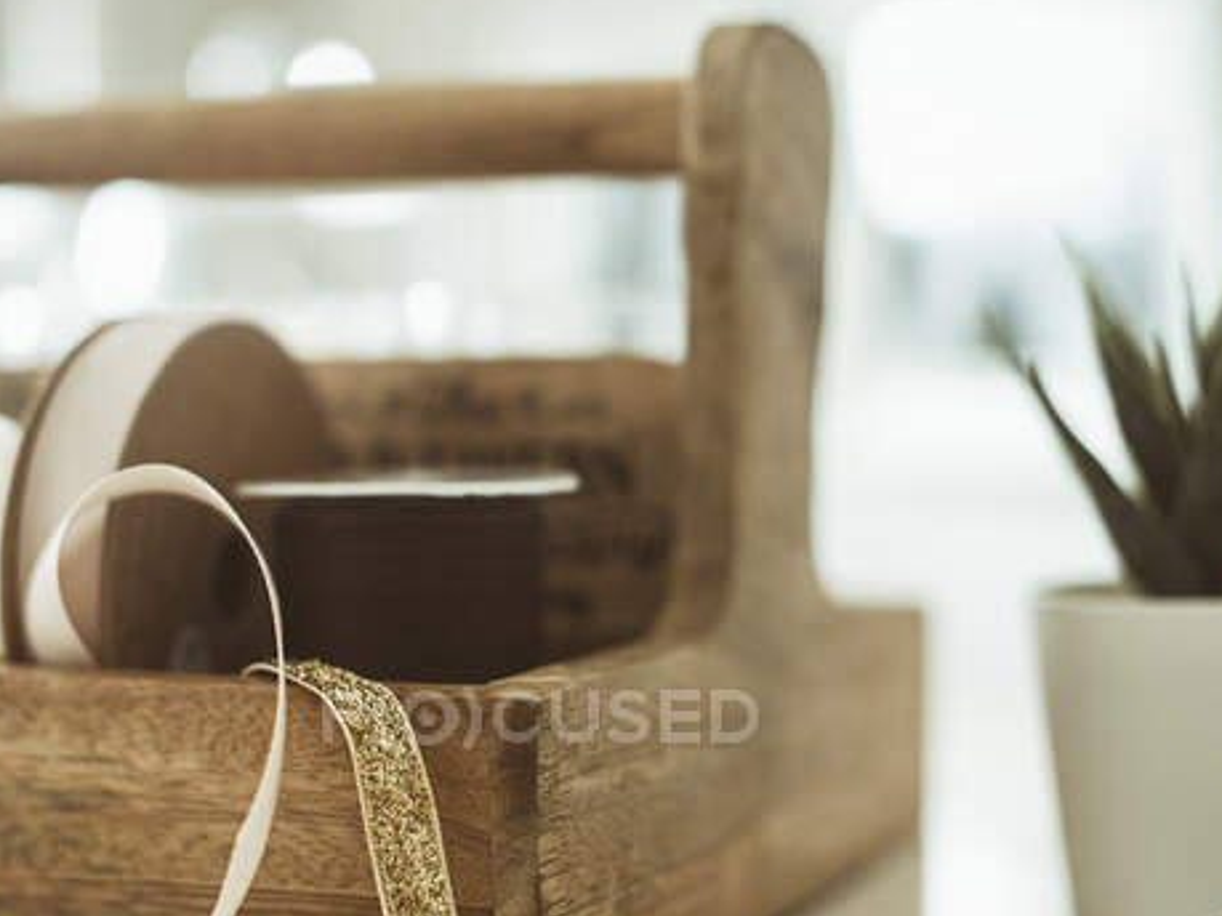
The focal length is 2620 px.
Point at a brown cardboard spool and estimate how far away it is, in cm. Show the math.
Pixel: (161, 539)
Edges: (118, 667), (198, 320)
Apparent size = √((198 - 118)² + (667 - 320)²) = 356 px
Real size ≈ 7.8 cm
Distance = focal length · real size / apparent size = 2620 · 7.8 / 356 = 57.4 cm
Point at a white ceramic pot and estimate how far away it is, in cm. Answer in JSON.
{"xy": [1202, 749], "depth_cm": 57.8}
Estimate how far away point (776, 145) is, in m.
0.608
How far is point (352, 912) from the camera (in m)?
0.505
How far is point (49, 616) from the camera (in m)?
0.553
